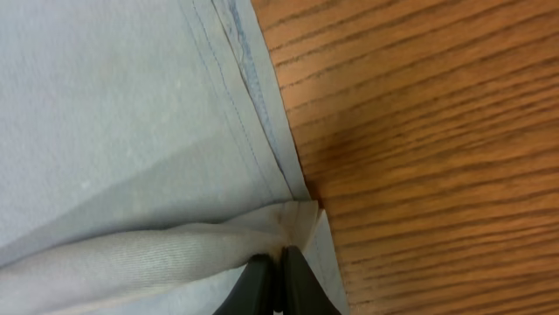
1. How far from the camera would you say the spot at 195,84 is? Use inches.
Approximately 6 inches
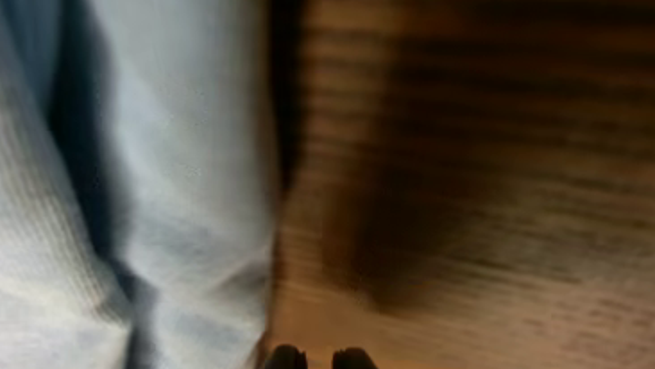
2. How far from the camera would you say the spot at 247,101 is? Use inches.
Approximately 3 inches
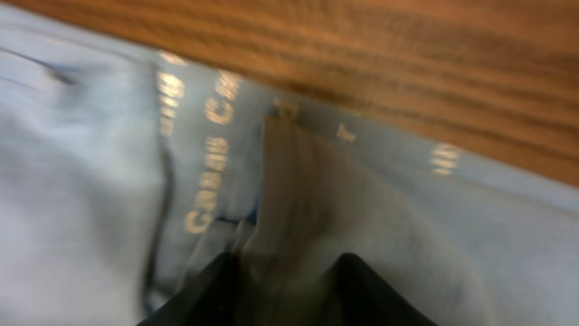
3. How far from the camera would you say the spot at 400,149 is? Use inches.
Approximately 4 inches
